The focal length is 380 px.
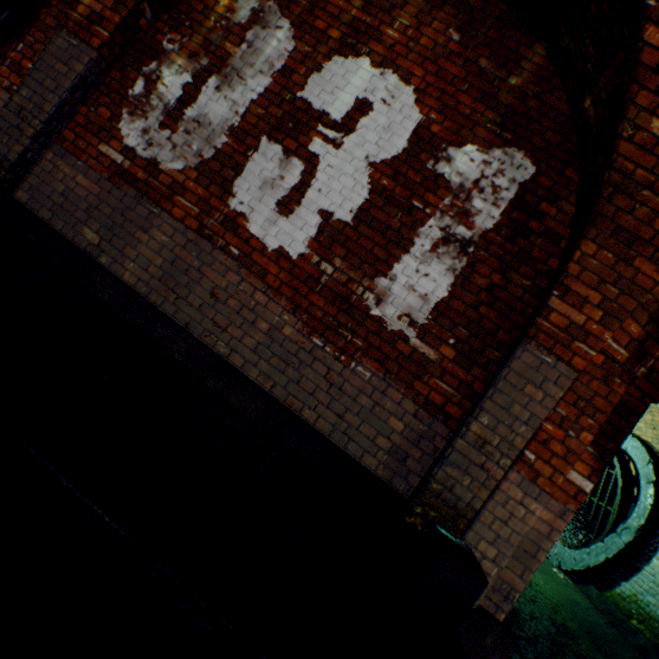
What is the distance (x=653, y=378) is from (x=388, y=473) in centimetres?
223

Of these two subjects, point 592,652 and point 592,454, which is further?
point 592,652

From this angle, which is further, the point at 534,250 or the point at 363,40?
the point at 363,40

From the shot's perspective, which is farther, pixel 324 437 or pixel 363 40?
pixel 363 40

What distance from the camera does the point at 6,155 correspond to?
12.0 feet

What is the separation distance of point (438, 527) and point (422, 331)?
1490 mm

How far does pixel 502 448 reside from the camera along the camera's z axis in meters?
2.75

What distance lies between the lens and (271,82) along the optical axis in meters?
3.60

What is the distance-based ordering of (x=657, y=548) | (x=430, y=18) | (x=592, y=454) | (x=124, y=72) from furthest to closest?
(x=657, y=548), (x=124, y=72), (x=430, y=18), (x=592, y=454)

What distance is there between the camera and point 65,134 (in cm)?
383

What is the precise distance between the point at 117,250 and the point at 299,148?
1912 mm

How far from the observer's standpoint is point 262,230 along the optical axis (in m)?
3.43

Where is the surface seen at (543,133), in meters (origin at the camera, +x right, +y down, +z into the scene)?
(1.85, -1.68, 3.20)

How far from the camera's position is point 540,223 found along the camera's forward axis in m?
3.11

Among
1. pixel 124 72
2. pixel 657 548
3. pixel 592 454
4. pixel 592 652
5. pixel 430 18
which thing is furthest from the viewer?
pixel 657 548

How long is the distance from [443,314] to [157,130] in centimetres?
315

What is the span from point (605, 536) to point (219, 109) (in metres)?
9.64

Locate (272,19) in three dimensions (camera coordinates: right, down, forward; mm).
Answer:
(-529, -2936, 3687)

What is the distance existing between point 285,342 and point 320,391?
51 cm

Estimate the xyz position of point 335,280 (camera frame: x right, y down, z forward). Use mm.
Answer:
(58, -416, 3284)

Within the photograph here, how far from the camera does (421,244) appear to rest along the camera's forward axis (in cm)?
322

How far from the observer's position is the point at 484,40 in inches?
133

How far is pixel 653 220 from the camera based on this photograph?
2.61 m
